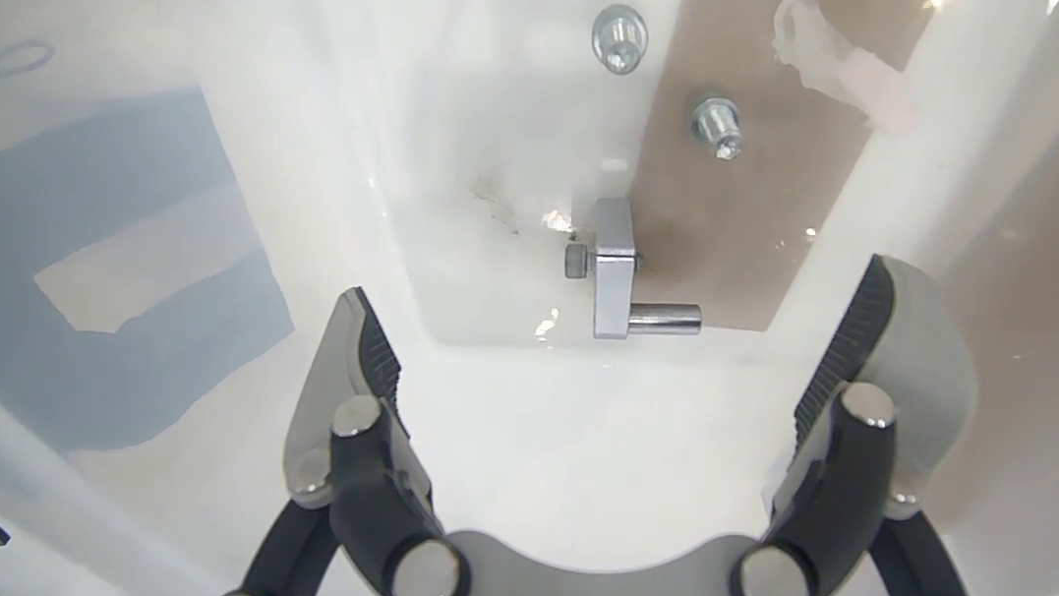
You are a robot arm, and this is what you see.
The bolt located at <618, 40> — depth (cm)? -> about 11 centimetres
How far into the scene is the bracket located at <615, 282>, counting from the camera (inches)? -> about 5 inches
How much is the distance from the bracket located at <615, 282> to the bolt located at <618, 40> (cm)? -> about 6 centimetres
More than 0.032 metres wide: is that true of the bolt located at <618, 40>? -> no
